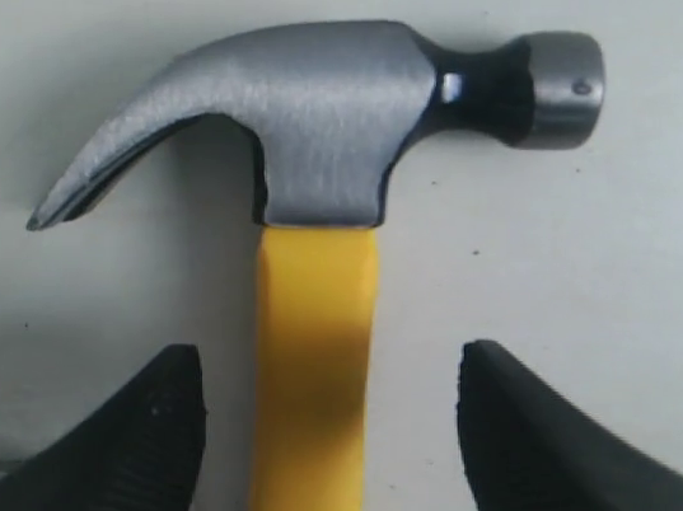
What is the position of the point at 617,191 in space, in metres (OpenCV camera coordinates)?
(0.061, -0.014, 0.141)

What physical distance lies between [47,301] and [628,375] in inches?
5.28

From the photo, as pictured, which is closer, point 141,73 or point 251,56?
point 251,56

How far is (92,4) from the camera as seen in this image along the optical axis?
0.127 metres

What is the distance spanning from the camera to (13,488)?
7.2cm

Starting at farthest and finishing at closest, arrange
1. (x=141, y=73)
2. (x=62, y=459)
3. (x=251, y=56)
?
(x=141, y=73) > (x=251, y=56) > (x=62, y=459)

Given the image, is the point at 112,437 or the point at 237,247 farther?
the point at 237,247

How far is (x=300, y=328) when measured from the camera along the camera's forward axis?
4.67 inches

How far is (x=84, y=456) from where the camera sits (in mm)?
79

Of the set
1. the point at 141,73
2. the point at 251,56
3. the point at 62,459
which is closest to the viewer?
the point at 62,459

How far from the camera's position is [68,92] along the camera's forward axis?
13.1 cm

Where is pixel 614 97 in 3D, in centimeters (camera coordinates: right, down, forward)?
(5.9, -3.4, 13.6)

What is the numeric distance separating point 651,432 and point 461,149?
8.2 centimetres

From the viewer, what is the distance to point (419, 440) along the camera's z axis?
15.3cm

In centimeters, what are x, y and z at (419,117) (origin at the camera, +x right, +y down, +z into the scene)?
(1.4, -2.4, 11.0)

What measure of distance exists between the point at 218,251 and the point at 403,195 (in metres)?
0.043

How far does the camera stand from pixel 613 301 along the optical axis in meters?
0.147

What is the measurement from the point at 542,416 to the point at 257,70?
70mm

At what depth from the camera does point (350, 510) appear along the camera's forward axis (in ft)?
0.427

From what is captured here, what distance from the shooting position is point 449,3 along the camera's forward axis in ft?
0.427

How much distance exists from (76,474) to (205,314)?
6.9cm

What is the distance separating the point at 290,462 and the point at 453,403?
0.039 metres
